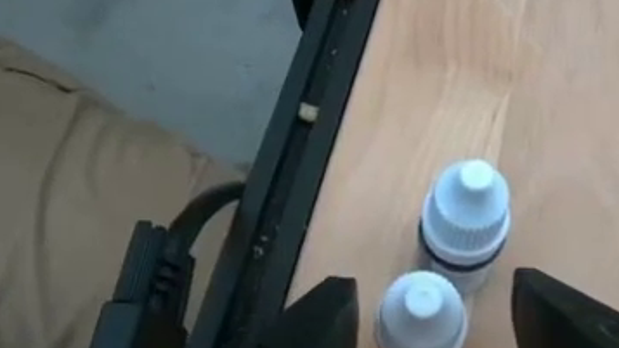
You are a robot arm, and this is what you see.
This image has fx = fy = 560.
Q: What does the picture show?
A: Two small bottles with white caps stand on a light wooden surface between dark gripper fingers, beside a black slotted rail.
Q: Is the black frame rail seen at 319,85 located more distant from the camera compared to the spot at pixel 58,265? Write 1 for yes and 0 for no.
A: 0
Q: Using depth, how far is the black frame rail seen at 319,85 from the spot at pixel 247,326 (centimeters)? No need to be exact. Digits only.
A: 7
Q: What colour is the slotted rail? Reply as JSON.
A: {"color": "black"}
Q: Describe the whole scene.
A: A light wooden surface fills the right side, with two small white-capped bottles near the bottom and dark gripper fingers on either side of them. A black slotted rail runs diagonally along the surface's edge. To the left are a black device with a cable, a tan, creased surface and a grey-blue area.
